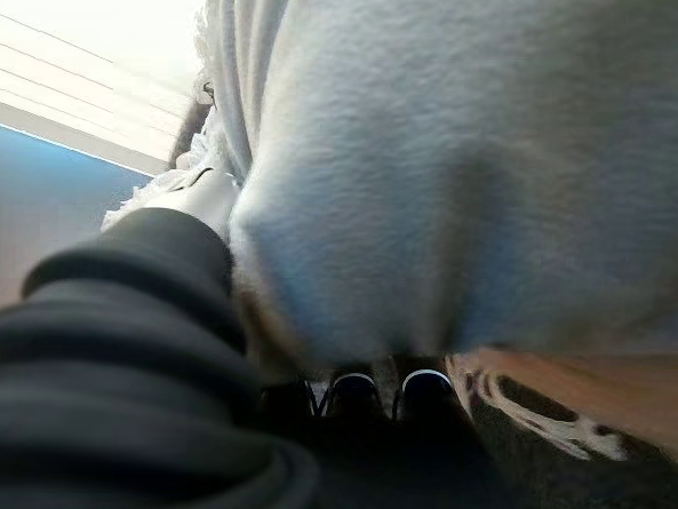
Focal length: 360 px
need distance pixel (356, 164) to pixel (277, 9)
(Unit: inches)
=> Best guess: 1.6 inches.
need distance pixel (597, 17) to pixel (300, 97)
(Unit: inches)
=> Best guess: 1.8 inches.
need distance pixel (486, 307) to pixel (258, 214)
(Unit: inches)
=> Best guess: 1.9 inches.
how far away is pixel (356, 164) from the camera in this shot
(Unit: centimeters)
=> Roughly 6.2 centimeters.
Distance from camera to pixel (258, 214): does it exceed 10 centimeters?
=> No
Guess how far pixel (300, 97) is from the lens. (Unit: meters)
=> Somewhere near 0.066 meters.
